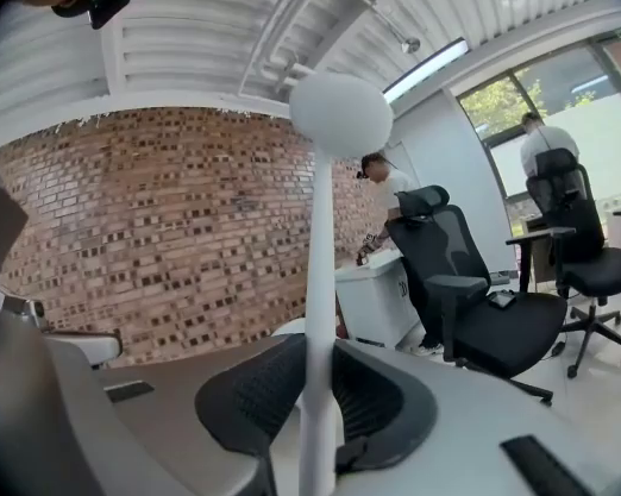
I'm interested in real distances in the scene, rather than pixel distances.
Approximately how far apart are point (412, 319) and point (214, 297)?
1.59 meters

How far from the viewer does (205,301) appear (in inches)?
41.58

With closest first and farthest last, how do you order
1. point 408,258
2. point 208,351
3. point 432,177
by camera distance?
1. point 408,258
2. point 208,351
3. point 432,177

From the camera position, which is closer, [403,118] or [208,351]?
[208,351]

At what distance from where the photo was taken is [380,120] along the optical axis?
0.435 feet

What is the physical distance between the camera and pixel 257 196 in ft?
4.54

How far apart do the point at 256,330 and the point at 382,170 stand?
149.0 centimetres

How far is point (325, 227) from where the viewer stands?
134 millimetres

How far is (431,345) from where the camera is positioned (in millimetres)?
1141

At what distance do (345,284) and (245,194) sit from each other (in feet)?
3.59

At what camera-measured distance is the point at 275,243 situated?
139.5 centimetres

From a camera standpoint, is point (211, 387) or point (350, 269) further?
point (350, 269)

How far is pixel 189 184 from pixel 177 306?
81.9cm

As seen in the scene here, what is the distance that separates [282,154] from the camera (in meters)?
1.59

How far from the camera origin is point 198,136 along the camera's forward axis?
1.18m

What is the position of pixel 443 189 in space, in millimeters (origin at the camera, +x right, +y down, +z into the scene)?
(784, -348, 875)

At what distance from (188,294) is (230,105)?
5.480 feet

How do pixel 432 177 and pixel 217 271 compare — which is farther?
pixel 432 177

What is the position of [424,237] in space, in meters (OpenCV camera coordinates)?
(0.609, -0.057, 0.854)

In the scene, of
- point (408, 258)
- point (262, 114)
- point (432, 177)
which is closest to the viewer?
point (408, 258)

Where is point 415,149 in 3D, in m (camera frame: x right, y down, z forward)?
(1.585, -1.512, 2.253)

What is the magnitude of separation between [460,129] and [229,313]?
3.28 metres

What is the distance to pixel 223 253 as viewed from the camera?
1173mm
